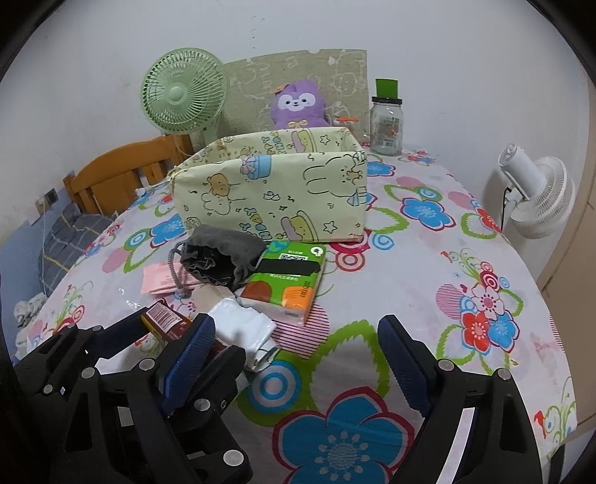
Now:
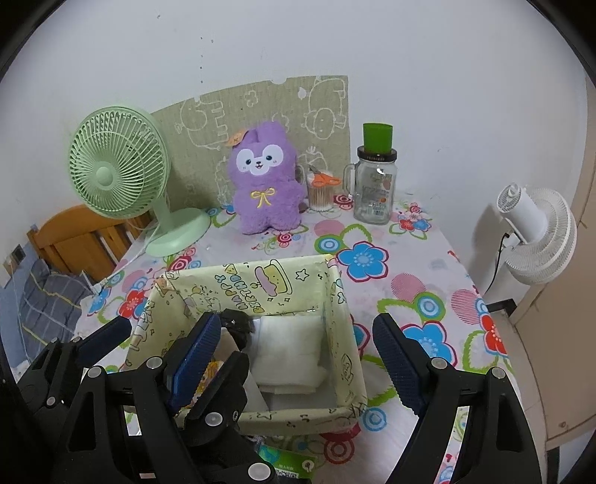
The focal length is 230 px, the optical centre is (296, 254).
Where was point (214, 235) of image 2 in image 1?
hidden
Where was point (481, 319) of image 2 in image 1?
[476, 209]
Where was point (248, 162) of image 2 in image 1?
[287, 102]
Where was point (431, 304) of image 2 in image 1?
[430, 192]
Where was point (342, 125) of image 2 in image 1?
[362, 86]
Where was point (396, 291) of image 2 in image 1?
[400, 182]
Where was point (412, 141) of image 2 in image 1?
[420, 103]
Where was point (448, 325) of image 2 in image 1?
[446, 204]
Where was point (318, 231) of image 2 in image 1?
hidden
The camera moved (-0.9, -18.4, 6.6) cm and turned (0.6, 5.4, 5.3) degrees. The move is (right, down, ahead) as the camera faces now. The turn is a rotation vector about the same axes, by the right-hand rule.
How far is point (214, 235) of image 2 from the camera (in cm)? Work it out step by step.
Match in image 1: hidden, so can't triangulate
Estimated depth ≈ 45.7 cm
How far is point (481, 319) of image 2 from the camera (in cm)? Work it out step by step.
Match in image 1: (476, 209)
Lens distortion: too large to triangulate
Estimated depth ≈ 23.5 cm
